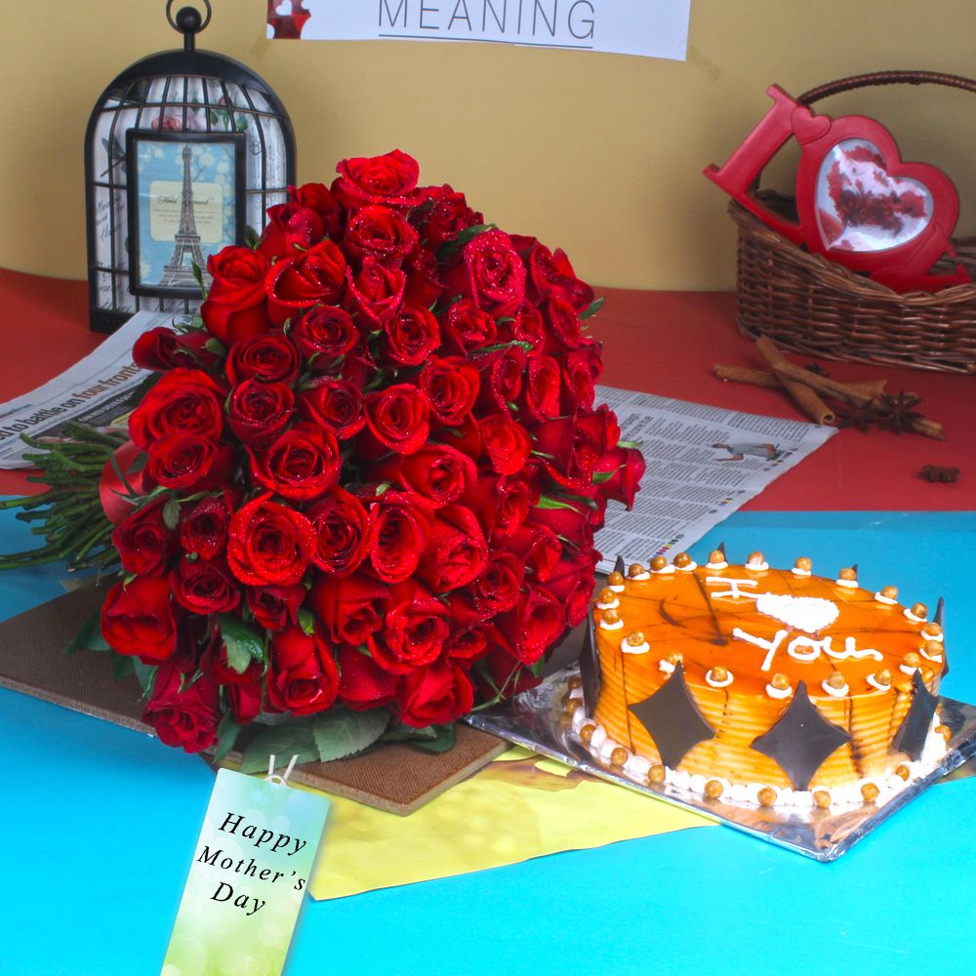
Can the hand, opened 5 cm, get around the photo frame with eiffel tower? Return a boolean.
false
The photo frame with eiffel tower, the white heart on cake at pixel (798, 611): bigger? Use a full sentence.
Comparing the photo frame with eiffel tower and the white heart on cake at pixel (798, 611), the one that measures more along its longest axis is the photo frame with eiffel tower.
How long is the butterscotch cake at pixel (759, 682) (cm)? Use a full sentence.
The physical length of the butterscotch cake at pixel (759, 682) comes to roughly 18.0 cm.
